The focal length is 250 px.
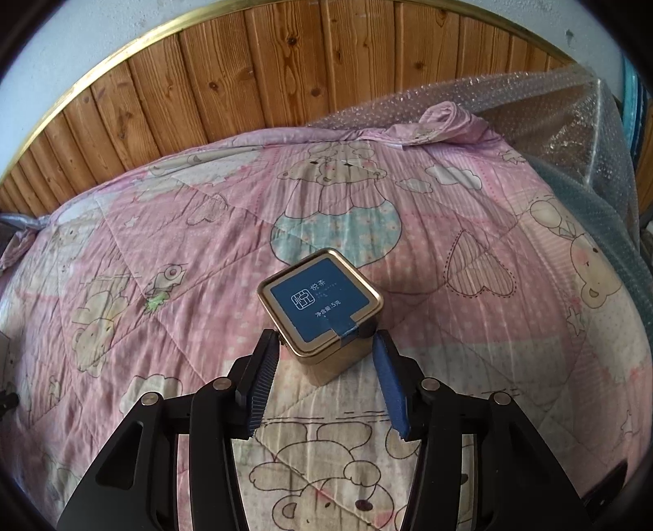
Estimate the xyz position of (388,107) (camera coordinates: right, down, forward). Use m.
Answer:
(0.088, -0.219, 0.279)

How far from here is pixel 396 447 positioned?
4.20 inches

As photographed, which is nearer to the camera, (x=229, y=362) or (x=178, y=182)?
(x=229, y=362)

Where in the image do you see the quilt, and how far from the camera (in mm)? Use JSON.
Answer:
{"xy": [469, 347], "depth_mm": 135}

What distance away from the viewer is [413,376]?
82 millimetres

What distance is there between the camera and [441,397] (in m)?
0.07

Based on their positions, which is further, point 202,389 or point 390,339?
point 390,339

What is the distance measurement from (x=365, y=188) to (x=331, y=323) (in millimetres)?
170

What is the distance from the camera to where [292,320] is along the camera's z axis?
11.0 centimetres

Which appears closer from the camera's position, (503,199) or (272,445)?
(272,445)

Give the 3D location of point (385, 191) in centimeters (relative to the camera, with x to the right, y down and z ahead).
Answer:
(6.1, -7.7, 23.3)

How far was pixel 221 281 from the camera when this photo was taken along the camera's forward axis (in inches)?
7.23

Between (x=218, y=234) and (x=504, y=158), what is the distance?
1.113 ft

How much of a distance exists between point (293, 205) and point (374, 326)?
0.15 meters

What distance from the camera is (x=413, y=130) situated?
0.27 meters

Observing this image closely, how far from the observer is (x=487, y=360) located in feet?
0.42

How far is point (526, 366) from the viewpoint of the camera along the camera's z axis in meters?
0.12
